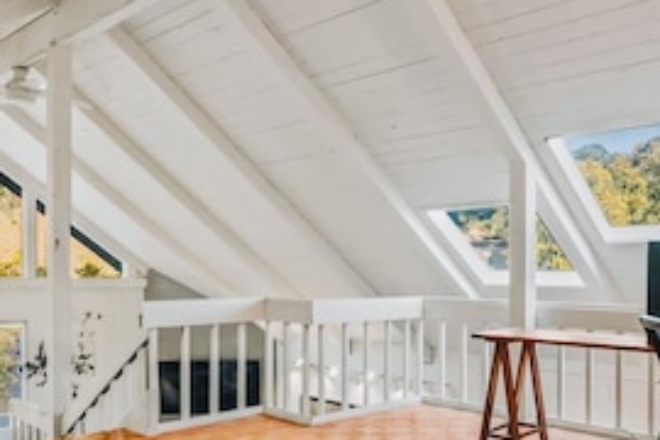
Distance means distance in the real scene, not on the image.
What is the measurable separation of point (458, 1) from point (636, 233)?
1.92m

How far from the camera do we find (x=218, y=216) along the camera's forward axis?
7.15 m

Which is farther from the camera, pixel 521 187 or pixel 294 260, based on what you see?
pixel 294 260

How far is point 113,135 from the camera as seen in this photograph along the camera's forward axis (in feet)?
21.6

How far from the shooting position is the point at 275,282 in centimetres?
789

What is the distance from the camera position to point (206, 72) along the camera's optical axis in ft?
17.5

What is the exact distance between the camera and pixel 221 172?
6354 millimetres

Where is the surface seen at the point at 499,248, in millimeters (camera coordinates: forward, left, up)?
(5440, -1365, -231)

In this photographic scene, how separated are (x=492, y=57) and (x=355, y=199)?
6.59 ft

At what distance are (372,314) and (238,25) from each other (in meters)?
2.14

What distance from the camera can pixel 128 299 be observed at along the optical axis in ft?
28.2

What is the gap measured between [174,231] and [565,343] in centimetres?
523

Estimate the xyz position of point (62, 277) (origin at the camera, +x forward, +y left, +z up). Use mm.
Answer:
(4610, 1613, -378)

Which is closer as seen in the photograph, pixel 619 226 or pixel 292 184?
pixel 619 226

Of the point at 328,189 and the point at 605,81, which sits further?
the point at 328,189

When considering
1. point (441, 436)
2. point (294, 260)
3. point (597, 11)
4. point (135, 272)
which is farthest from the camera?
point (135, 272)

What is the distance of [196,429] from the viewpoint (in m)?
4.67

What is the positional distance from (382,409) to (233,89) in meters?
2.57

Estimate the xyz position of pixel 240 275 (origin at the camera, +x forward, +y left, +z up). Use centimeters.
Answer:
(804, 94, -64)

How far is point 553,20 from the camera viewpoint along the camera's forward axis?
3.58 meters

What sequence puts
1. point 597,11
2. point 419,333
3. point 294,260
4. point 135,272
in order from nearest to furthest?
point 597,11 → point 419,333 → point 294,260 → point 135,272

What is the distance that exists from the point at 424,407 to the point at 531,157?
6.88 feet

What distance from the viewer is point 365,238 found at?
6141mm
